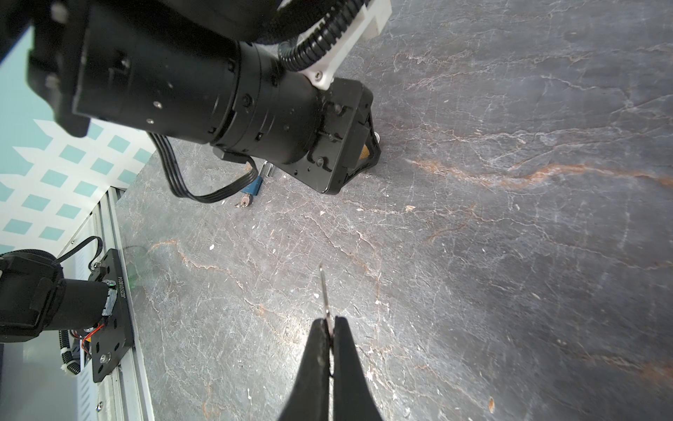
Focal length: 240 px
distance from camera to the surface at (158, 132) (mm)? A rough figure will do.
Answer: From the viewpoint of this photo, the surface at (158, 132) is 103 mm away.
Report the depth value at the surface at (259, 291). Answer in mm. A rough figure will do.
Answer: The surface at (259, 291) appears at a camera distance of 251 mm.
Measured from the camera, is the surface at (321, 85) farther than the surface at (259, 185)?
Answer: No
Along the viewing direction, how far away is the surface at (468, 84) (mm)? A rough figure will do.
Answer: The surface at (468, 84) appears at a camera distance of 220 mm.
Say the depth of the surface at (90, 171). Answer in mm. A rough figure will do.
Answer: The surface at (90, 171) appears at a camera distance of 522 mm.
